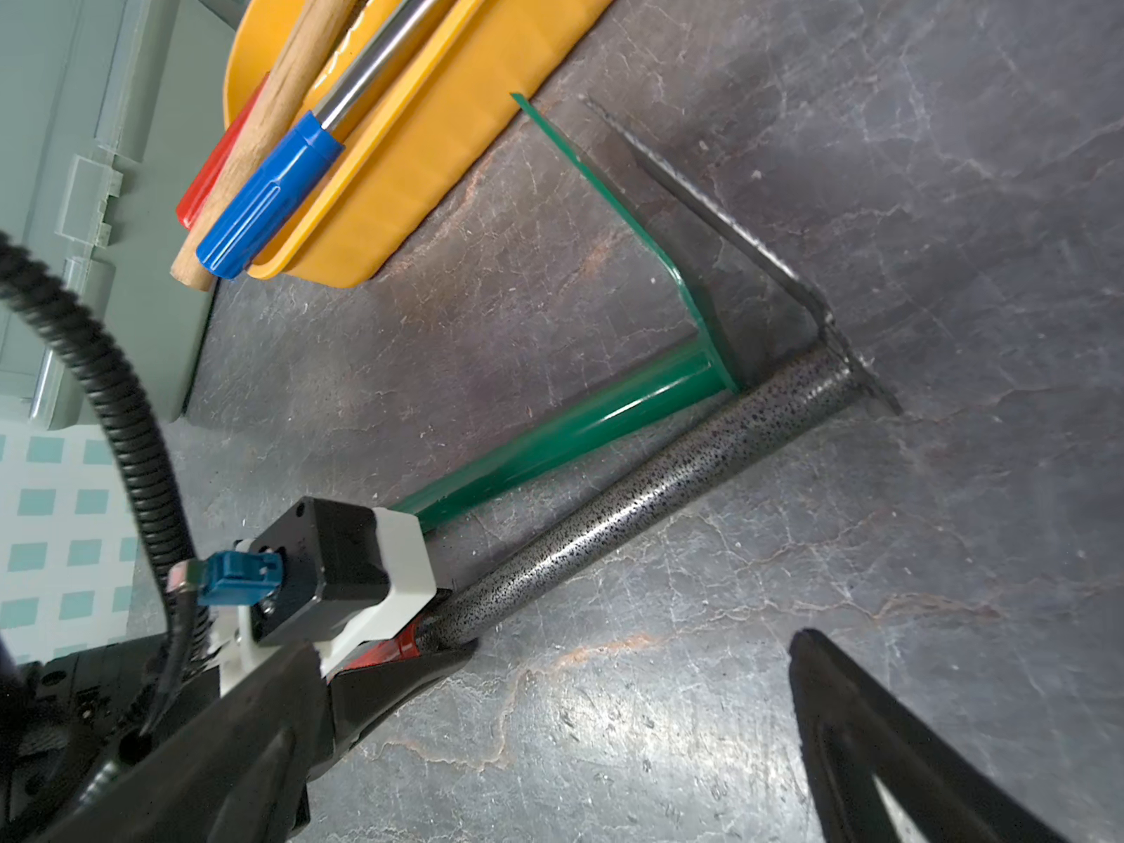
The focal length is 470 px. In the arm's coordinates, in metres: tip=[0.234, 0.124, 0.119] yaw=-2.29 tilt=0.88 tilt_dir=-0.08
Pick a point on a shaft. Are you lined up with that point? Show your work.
Shaft: pixel (817, 384)
Spot straight below the gripper: (721, 598)
Gap right in the picture ≈ 0.044 m
Gap up in the picture ≈ 0.069 m
Picture right, in the arm's axes = (cos(yaw), sin(yaw)) = (cos(-2.29), sin(-2.29)) = (-0.659, -0.752)
Picture up, in the arm's axes = (-sin(yaw), cos(yaw)) = (0.752, -0.659)
Move = gap right · picture right + gap up · picture up = 0.044 · (-0.659, -0.752) + 0.069 · (0.752, -0.659) = (0.023, -0.079) m
New position = tip + move = (0.234, 0.124) + (0.023, -0.079) = (0.257, 0.045) m
Distance to move = √(0.023² + (-0.079)²) = 0.082 m
Lined up (within 0.02 m)? 0.082 ≥ 0.02, so no
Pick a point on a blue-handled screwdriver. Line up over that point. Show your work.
Blue-handled screwdriver: pixel (292, 171)
Spot straight below the gripper: (721, 598)
Gap right in the picture ≈ -0.206 m
Gap up in the picture ≈ 0.212 m
Picture right, in the arm's axes = (cos(yaw), sin(yaw)) = (cos(-2.29), sin(-2.29)) = (-0.659, -0.752)
Picture up, in the arm's axes = (-sin(yaw), cos(yaw)) = (0.752, -0.659)
Move = gap right · picture right + gap up · picture up = -0.206 · (-0.659, -0.752) + 0.212 · (0.752, -0.659) = (0.295, 0.015) m
New position = tip + move = (0.234, 0.124) + (0.295, 0.015) = (0.529, 0.139) m
Distance to move = √(0.295² + 0.015²) = 0.295 m
Already lined up (within 0.02 m)? 0.295 ≥ 0.02, so no
